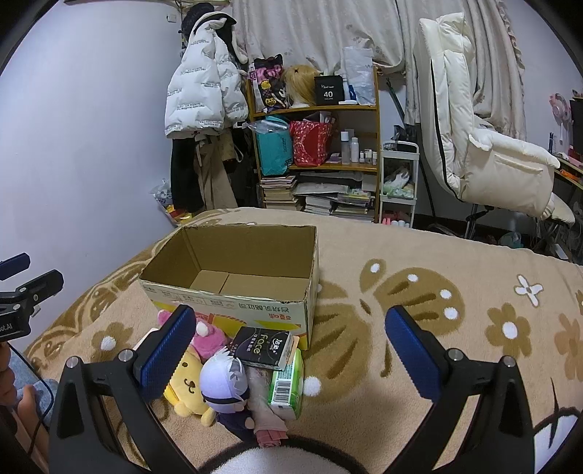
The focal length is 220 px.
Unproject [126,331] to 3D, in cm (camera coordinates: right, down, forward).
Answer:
(-30.6, 16.6, 31.1)

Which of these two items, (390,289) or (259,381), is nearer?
(259,381)

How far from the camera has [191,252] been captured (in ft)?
1.327

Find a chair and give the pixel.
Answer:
(484, 145)

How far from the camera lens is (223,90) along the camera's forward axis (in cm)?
90.7

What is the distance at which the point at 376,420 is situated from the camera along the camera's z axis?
0.182 m

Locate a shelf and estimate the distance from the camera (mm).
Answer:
[328, 167], 1142 mm

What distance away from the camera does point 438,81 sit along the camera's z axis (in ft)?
1.556

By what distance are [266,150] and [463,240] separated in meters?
1.020

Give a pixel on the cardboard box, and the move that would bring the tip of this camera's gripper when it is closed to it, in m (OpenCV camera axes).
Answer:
(233,276), offset (-0.111, 0.030, 0.289)

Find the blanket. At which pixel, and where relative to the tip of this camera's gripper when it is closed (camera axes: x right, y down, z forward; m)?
[443,319], offset (0.239, 0.085, 0.150)

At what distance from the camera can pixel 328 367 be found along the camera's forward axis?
25.9cm

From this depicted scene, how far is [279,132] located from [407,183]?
0.727 meters

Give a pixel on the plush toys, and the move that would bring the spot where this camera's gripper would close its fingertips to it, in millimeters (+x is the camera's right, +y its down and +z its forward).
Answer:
(204, 371), offset (-87, 93, 57)

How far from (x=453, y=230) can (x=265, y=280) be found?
132.7 centimetres

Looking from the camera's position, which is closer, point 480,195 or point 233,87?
point 480,195

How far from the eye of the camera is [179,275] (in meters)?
0.373

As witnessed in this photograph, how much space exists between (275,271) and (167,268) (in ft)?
0.629

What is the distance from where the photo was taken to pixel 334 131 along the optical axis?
115.4cm

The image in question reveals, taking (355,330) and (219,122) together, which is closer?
(355,330)

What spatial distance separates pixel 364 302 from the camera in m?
0.344

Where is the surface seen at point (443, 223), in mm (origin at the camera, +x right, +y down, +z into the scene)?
(989, -120, 1209)
